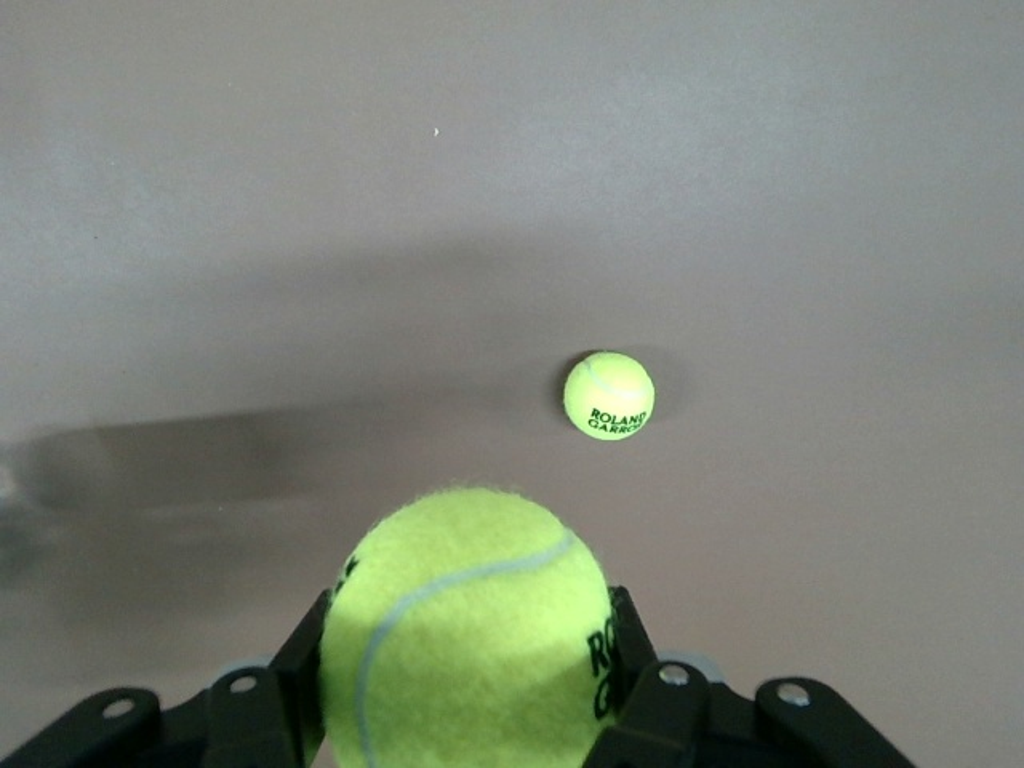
The width across the bright yellow-green tennis ball at [610, 391] works out to 6.6 centimetres.
